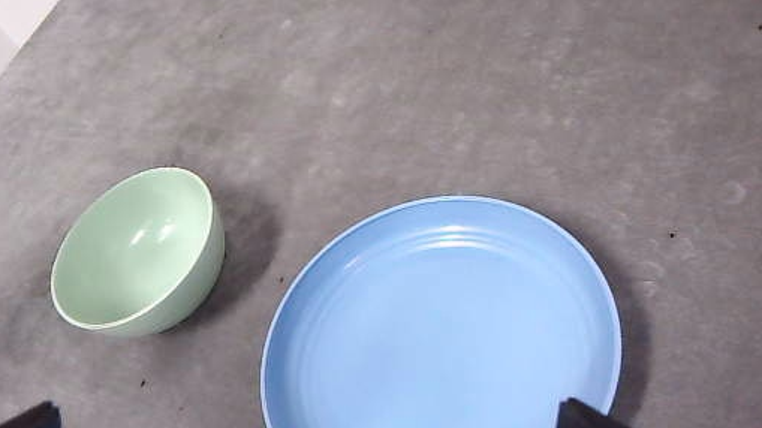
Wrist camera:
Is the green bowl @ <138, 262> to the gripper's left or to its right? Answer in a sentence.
The green bowl @ <138, 262> is positioned to the gripper's left.

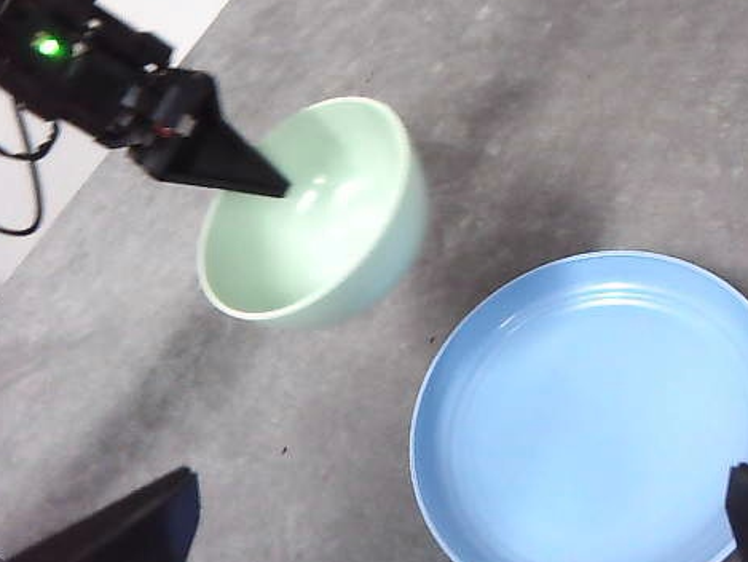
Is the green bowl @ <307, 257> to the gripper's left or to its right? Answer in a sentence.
The green bowl @ <307, 257> is positioned to the gripper's left.

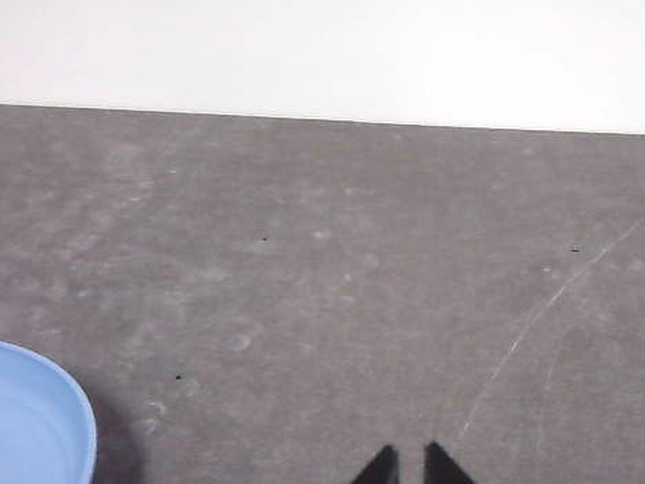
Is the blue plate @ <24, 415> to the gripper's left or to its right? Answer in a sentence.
The blue plate @ <24, 415> is positioned to the gripper's left.

